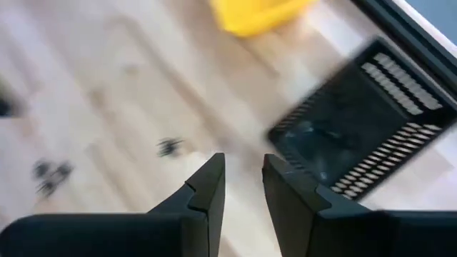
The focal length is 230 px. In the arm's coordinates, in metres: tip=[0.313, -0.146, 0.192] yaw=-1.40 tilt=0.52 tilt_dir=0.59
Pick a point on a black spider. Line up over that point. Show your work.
Black spider: pixel (168, 143)
Spot straight below the gripper: (270, 159)
Error right in the image ≈ -0.137 m
Error up in the image ≈ 0.020 m
Image right, in the arm's axes = (cos(yaw), sin(yaw)) = (cos(-1.40), sin(-1.40)) = (0.170, -0.985)
Image up, in the arm's axes = (-sin(yaw), cos(yaw)) = (0.985, 0.170)
Move = error right × image right + error up × image up = -0.137 × (0.170, -0.985) + 0.020 × (0.985, 0.170) = (-0.004, 0.138) m
Goal = tip + move = (0.313, -0.146) + (-0.004, 0.138) = (0.309, -0.008) m
Distance to move = √((-0.004)² + 0.138²) = 0.138 m
Lined up to begin with (within 0.02 m)? 0.138 ≥ 0.02, so no
